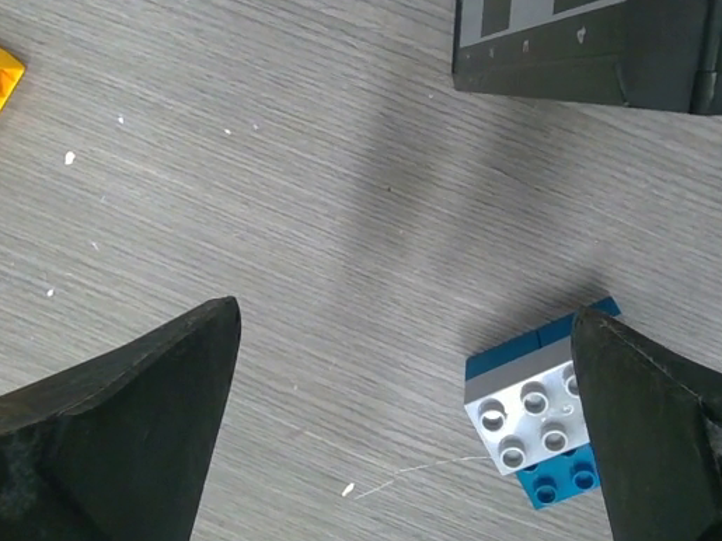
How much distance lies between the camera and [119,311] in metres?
0.276

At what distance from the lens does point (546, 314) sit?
0.238 meters

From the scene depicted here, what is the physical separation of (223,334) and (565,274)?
14.2 centimetres

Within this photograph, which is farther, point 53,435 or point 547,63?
point 547,63

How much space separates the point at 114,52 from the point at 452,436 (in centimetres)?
20.9

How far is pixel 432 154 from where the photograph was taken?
0.751ft

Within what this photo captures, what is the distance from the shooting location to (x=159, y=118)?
24.7 cm

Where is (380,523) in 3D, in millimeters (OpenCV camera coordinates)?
(10, 116, 281)

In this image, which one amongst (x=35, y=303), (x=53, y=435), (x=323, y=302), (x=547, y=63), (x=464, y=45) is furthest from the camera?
(x=35, y=303)

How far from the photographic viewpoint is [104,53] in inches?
9.62

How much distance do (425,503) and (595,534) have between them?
0.248 ft

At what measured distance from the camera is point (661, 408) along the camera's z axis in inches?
3.66

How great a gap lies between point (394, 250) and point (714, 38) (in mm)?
171

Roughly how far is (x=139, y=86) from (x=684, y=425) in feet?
0.755

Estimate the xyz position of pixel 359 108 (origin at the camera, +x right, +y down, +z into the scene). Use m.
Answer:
(0.000, -0.062, 0.230)

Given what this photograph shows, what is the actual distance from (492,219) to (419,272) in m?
0.036

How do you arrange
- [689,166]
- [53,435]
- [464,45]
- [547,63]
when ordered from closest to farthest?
1. [53,435]
2. [547,63]
3. [464,45]
4. [689,166]

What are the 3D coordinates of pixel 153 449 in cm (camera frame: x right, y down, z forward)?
(-3.5, 3.1, 10.8)

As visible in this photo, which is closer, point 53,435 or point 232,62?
point 53,435

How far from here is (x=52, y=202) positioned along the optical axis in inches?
10.54

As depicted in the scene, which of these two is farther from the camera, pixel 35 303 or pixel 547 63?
pixel 35 303

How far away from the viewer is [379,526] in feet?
0.924

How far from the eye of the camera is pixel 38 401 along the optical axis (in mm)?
90
